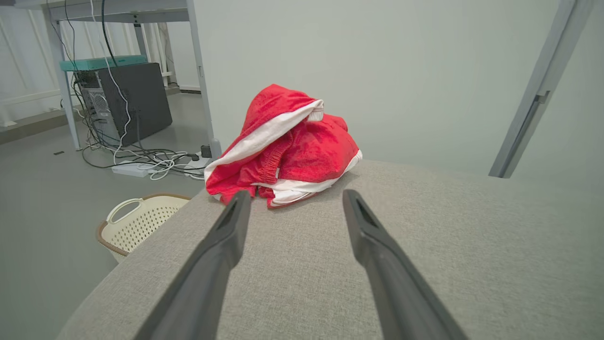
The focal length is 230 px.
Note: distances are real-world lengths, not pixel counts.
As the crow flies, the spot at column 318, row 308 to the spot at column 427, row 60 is 0.678 meters.
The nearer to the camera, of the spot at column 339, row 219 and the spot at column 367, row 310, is the spot at column 367, row 310.
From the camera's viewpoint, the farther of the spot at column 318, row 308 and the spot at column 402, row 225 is the spot at column 402, row 225.
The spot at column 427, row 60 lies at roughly 0.607 meters from the camera.
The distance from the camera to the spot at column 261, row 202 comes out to 0.339 meters.
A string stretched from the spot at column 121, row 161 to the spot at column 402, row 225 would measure 1.786 meters.
